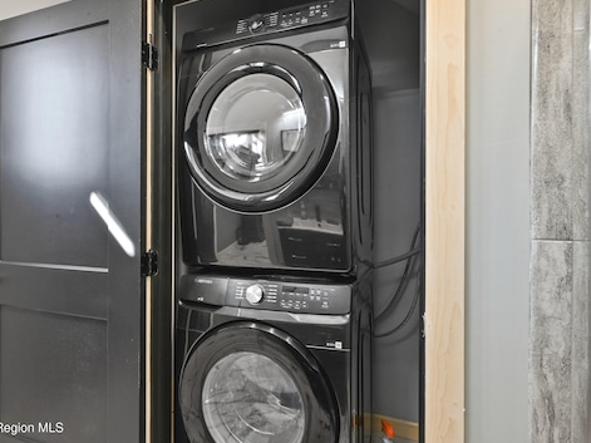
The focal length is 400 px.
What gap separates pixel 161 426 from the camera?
147 cm

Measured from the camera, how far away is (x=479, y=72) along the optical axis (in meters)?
1.02

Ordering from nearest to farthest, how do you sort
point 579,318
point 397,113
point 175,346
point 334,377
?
point 579,318 < point 334,377 < point 175,346 < point 397,113

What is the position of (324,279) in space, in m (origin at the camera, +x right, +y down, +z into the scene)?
(0.09, 0.20, 1.36)

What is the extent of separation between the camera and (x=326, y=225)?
4.27 ft

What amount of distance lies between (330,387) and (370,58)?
4.53 ft

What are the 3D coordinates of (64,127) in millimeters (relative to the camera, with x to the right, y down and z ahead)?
(-930, -378, 1552)

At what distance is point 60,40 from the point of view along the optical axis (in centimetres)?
155

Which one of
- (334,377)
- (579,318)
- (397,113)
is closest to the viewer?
(579,318)

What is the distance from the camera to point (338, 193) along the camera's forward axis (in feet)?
4.22

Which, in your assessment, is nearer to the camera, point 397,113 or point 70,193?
point 70,193

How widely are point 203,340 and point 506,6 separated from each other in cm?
129

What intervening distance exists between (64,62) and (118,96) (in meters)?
0.34

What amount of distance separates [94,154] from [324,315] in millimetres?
1048

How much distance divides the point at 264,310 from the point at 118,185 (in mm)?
706

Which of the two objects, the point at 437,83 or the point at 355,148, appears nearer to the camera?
the point at 437,83

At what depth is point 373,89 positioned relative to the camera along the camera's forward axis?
182 cm

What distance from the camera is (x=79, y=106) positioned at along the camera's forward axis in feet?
5.00

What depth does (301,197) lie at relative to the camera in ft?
4.31

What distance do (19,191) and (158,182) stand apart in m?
0.67

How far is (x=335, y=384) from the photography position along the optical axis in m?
1.23

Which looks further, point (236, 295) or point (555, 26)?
point (236, 295)

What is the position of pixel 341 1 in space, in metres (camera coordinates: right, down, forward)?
(0.15, -0.71, 1.31)
